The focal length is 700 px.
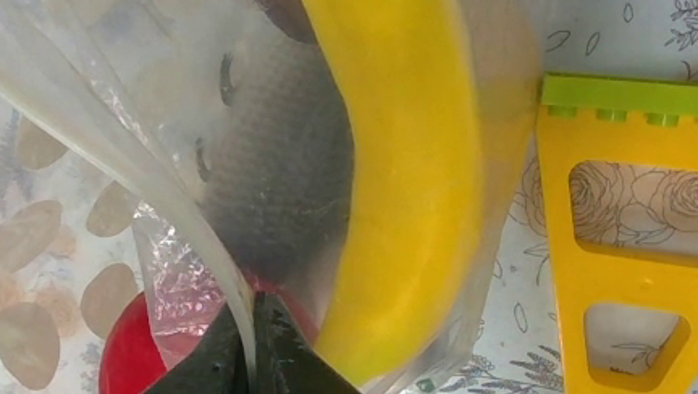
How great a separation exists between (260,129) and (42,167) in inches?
5.68

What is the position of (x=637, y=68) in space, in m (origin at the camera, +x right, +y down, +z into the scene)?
(0.104, -0.047, 0.273)

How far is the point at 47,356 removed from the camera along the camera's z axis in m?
0.352

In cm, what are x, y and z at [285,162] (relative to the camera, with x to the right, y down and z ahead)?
(-2.3, -1.2, 24.5)

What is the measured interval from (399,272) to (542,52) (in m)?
0.123

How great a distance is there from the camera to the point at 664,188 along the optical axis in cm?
27.9

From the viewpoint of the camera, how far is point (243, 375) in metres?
0.096

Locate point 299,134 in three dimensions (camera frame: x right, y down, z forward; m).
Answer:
(-0.018, -0.022, 0.245)

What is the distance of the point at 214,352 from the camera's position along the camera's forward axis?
0.105m

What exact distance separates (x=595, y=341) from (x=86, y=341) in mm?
240

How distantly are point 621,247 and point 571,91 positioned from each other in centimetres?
7.0

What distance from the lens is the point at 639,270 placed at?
0.272 meters

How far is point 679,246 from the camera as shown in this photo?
282mm

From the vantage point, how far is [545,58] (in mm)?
276

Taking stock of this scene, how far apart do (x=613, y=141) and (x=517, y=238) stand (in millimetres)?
55

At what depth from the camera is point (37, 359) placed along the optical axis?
1.160 ft

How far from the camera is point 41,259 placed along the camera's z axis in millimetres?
340
